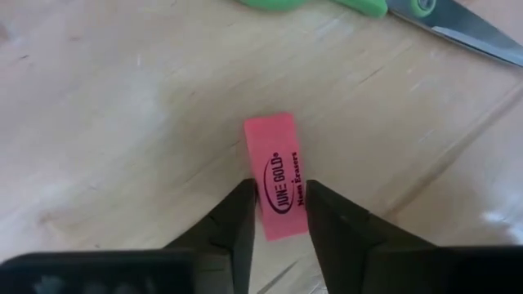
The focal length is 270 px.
Looking at the image, how far left or right of the fingertips is the small pink eraser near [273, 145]?
left 5 millimetres
Tell me if the tool tip is pointed at the green-handled scissors with no more than 49 millimetres of miss.
1. Yes
2. No
2. No
In the direction the gripper is pointing, how far off is the green-handled scissors?
1. 13 millimetres
2. 6 millimetres
3. 25 millimetres
4. 50 millimetres
3. 25 millimetres
Find the depth of the small pink eraser.
1. 11 millimetres
2. 47 millimetres
3. 97 millimetres
4. 23 millimetres
3. 97 millimetres
In the tool frame, what's the up-or-down component of the offset to the small pink eraser from the tool axis?
1. down 22 millimetres
2. up 22 millimetres
2. up 22 millimetres
